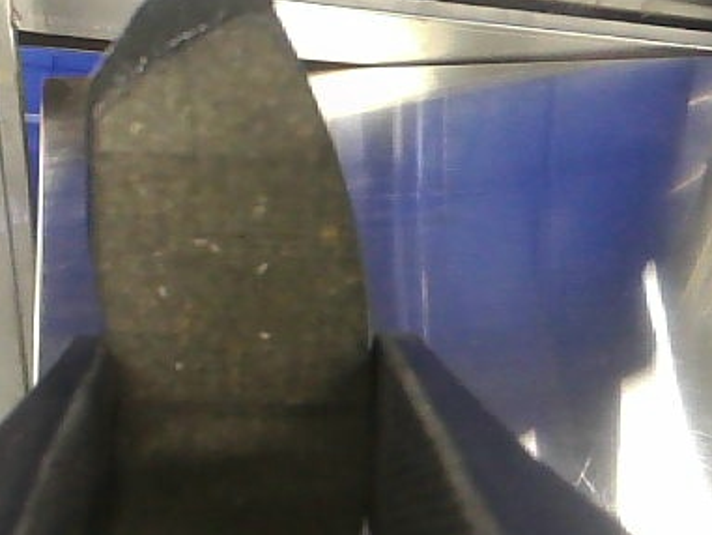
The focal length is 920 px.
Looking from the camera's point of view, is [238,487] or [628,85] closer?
[238,487]

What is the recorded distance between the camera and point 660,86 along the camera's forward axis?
0.642 meters

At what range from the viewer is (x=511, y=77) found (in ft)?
2.050

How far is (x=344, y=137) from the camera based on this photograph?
0.541 meters

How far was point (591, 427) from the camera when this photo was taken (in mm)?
398

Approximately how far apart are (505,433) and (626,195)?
46.1 centimetres

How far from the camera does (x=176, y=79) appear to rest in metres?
0.108

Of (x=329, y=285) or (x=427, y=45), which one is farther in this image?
(x=427, y=45)

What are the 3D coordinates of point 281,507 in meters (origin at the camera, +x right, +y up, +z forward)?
(-0.010, -0.030, 0.119)

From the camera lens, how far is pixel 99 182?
107 millimetres

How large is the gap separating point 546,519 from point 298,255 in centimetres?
4.5

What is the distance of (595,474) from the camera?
0.379 meters

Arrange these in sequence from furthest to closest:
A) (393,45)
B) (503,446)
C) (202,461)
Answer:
(393,45), (202,461), (503,446)

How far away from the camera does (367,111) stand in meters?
0.567

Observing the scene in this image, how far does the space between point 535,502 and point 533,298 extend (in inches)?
14.86

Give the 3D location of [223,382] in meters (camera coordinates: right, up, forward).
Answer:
(-0.016, -0.014, 0.114)

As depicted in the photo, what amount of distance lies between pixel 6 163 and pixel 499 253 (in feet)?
1.033

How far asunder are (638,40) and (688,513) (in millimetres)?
401

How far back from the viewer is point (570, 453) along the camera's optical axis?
38.6 cm

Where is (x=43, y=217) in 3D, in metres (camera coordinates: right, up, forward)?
(-0.156, 0.024, 0.447)

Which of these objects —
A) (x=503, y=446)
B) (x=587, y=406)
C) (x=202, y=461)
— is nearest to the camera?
(x=503, y=446)

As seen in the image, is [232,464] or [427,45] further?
[427,45]

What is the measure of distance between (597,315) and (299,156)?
0.363 metres
